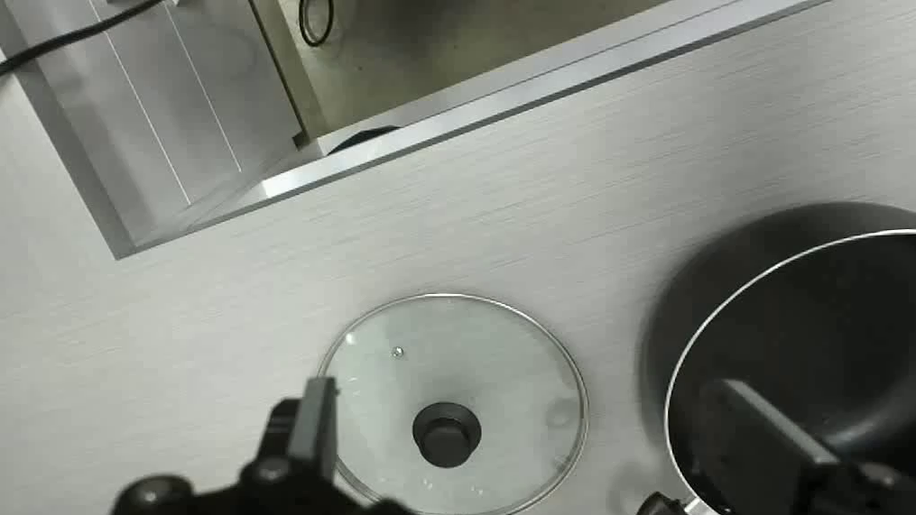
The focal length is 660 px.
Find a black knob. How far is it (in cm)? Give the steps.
Pixel: (447, 427)
Edge pixels: (433, 404), (462, 463)
Apparent size = sqrt((462 - 433)^2 + (463 - 404)^2) = 66 px
Physical size: about 5.6 cm
Distance = focal length * physical size / apparent size = 660 * 5.6 / 66 = 56.0 cm
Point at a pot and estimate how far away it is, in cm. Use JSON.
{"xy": [811, 309], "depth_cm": 51.4}
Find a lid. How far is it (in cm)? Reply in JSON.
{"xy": [458, 380], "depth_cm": 60.1}
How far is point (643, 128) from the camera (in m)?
0.489
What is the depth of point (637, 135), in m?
0.492
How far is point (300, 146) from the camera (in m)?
1.258
